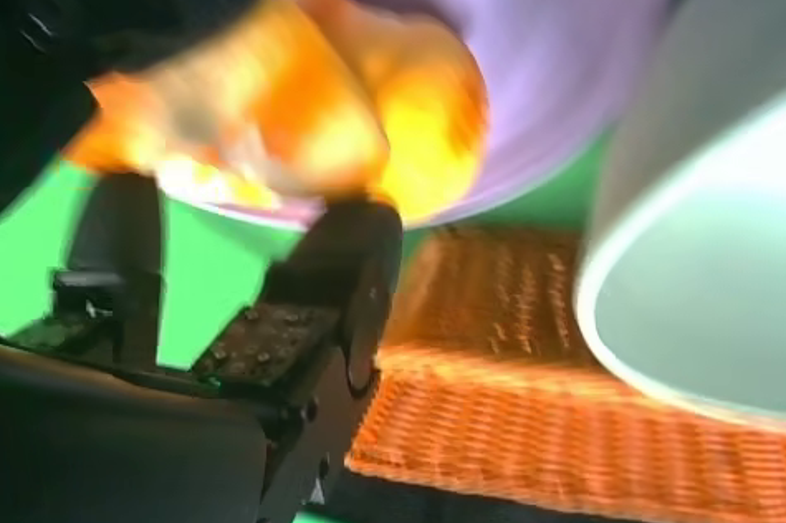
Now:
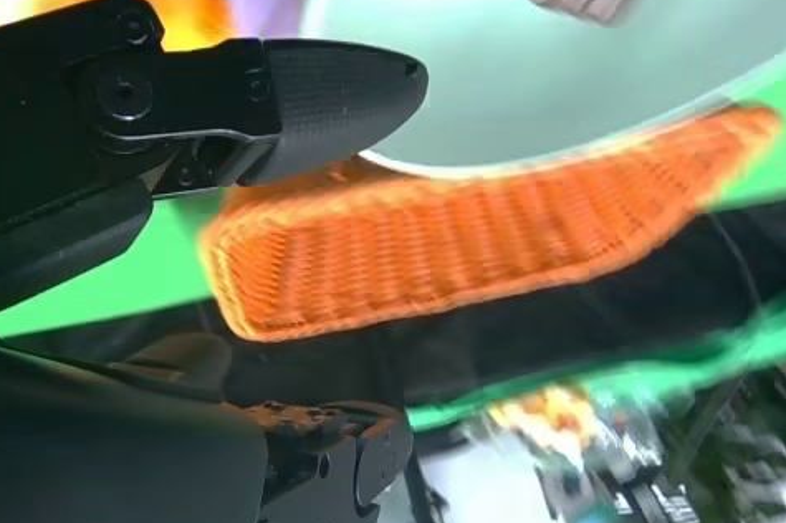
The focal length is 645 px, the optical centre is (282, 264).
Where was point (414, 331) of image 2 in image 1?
hidden
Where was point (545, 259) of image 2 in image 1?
[707, 496]
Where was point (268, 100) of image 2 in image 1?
moved
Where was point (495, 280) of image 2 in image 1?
[638, 498]
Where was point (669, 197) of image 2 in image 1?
out of view
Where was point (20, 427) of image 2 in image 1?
on the gripper
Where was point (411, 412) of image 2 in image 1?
out of view
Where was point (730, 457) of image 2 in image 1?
out of view
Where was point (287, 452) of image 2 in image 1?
on the gripper
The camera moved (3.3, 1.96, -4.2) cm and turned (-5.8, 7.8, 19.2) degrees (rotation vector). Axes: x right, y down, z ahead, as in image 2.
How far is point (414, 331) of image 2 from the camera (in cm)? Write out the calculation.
In image 1: hidden, so can't triangulate
Depth by eye ~ 90.8 cm
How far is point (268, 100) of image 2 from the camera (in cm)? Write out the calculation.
In image 1: it moved, so can't triangulate
Depth by eye ~ 9.1 cm
